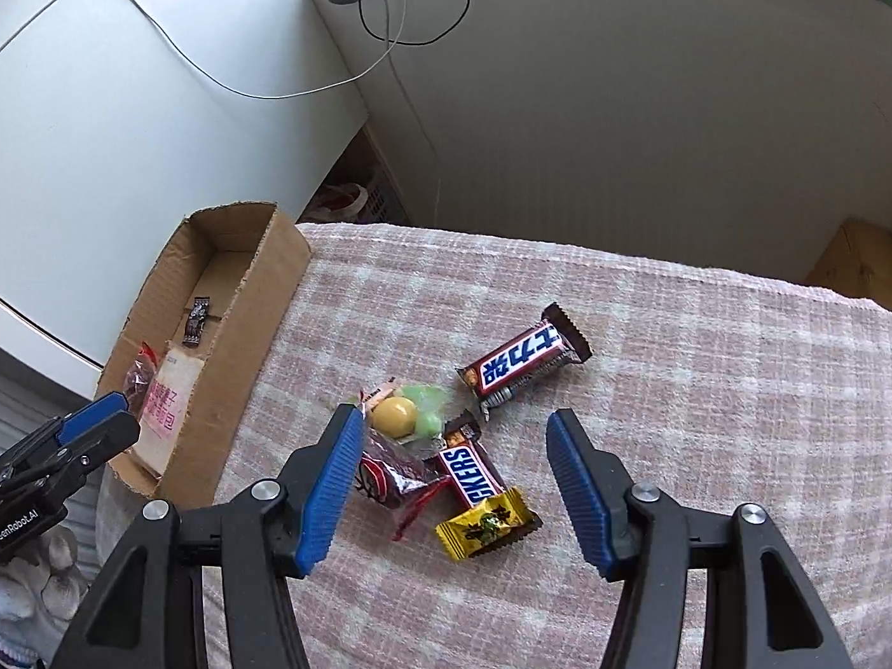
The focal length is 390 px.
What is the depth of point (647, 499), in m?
0.071
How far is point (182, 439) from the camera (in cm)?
21.0
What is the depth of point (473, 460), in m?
0.202
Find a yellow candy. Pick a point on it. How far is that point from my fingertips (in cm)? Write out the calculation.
Where the fingertips would meet: at (453, 423), depth ≈ 12.9 cm
Yellow candy: at (393, 417), depth ≈ 22.7 cm
Ahead = object depth - fingertip depth = 22.7 - 12.9 = 9.8 cm
Right of the fingertips ≈ -3.5 cm
Down from the fingertips ≈ 2.5 cm
Distance = sqrt(ahead^2 + right^2 + down^2) = sqrt(9.8^2 + (-3.5)^2 + 2.5^2) = 10.7 cm
